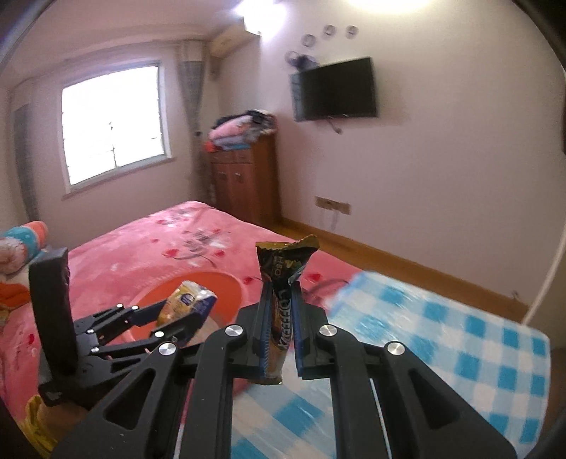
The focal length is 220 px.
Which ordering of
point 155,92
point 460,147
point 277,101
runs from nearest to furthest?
point 460,147
point 277,101
point 155,92

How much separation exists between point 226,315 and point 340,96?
147.2cm

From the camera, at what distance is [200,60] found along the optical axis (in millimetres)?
1956

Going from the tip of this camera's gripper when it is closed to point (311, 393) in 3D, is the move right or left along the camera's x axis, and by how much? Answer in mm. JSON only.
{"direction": "right", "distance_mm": 40}

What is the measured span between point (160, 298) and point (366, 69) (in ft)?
5.01

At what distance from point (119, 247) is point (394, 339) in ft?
4.61

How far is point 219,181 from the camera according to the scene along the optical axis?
245.3 cm

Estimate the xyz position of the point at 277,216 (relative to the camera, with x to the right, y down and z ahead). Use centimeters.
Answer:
(-8.1, -18.5, 229.9)

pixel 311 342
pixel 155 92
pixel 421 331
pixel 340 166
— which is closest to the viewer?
pixel 311 342

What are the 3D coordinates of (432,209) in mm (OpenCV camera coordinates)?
(950, -161, 1166)

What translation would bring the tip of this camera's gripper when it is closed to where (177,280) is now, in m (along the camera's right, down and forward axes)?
(-0.211, 0.053, 0.253)

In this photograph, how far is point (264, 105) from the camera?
189.7cm

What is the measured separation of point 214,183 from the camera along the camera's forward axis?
8.443 feet

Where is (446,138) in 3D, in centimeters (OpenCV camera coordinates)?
(94.9, -56.5, 92.3)

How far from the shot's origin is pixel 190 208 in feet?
5.05

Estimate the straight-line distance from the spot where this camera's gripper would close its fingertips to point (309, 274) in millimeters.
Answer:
609

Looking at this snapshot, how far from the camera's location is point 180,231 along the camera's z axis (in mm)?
1149

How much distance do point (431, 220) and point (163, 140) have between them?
114.61 inches

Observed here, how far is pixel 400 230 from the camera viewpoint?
1401mm

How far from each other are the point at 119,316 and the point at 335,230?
1.81m

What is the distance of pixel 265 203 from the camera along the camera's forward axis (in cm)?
213.6

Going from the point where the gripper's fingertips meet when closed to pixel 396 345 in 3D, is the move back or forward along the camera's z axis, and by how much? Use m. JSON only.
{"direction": "back", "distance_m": 0.066}

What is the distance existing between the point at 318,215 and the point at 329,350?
6.298ft

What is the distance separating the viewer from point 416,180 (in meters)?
1.19

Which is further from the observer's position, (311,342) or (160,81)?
(160,81)

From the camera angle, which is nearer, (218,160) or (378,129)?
(378,129)

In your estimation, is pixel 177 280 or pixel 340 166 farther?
pixel 340 166
